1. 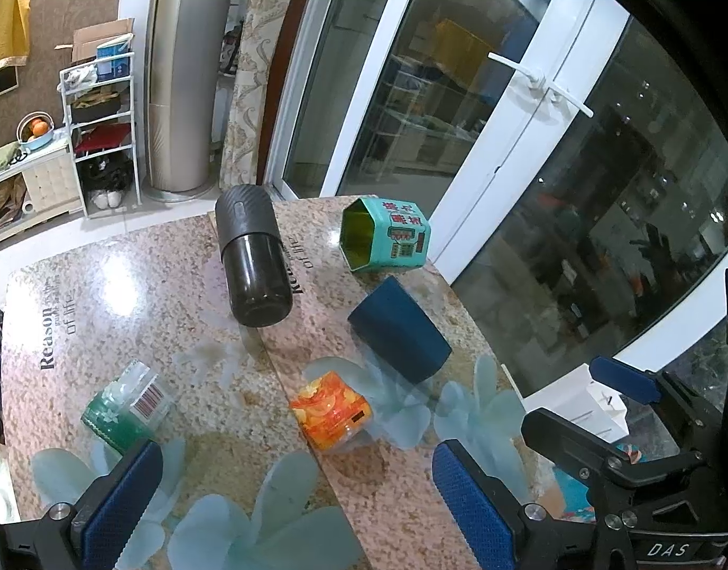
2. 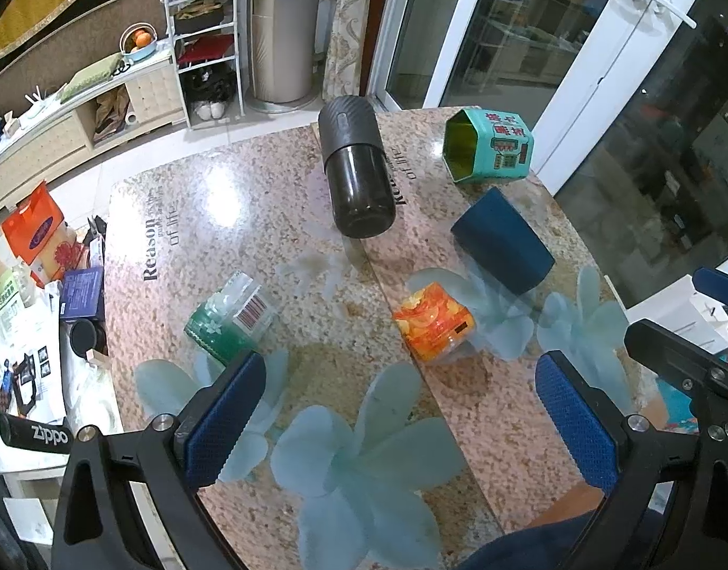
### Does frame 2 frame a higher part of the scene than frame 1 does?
no

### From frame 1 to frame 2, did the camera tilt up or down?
down

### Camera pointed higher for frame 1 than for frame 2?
yes

